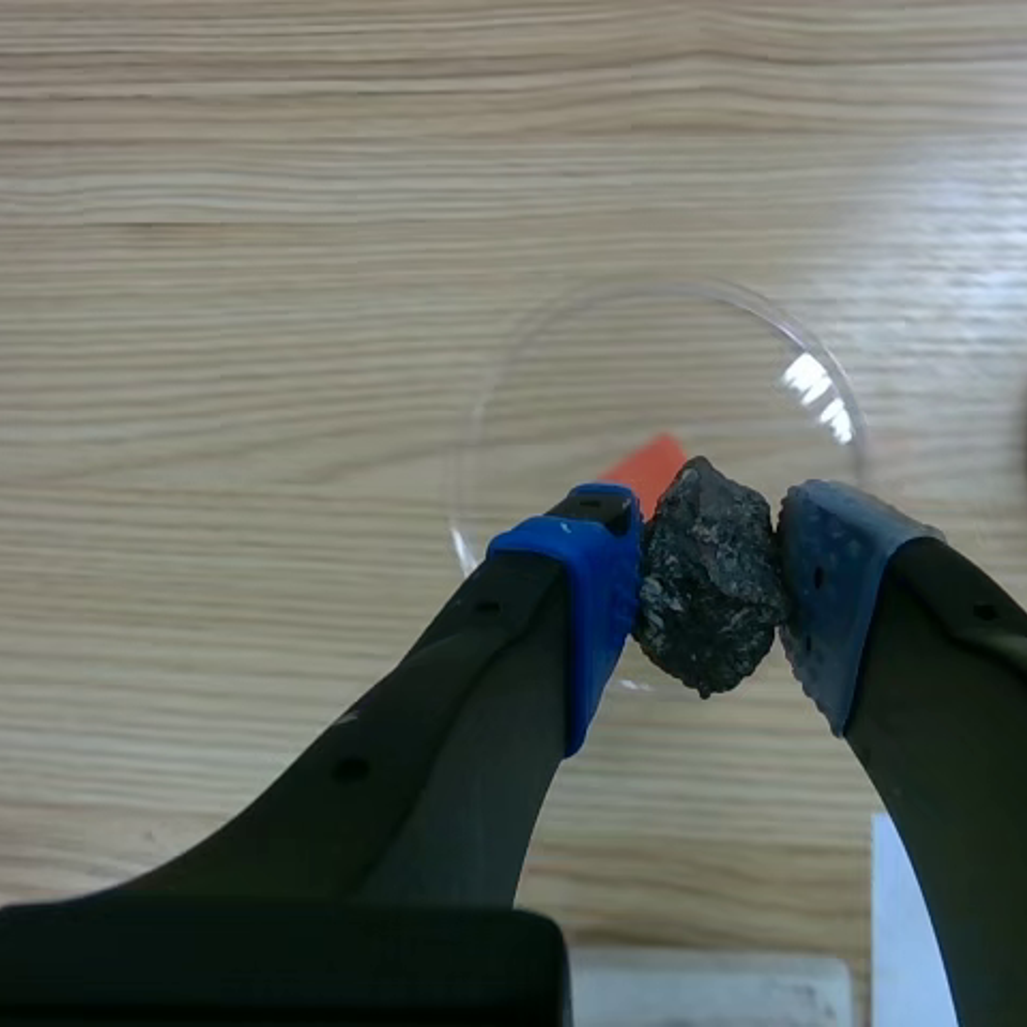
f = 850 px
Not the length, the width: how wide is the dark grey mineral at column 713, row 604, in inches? Probably around 1.0 inches.
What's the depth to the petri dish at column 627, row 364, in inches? It's 7.5 inches away.
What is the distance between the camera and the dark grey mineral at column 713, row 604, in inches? Maybe 5.4 inches.
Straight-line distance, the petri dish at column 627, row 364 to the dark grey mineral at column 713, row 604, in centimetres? Estimated: 7.5 centimetres.
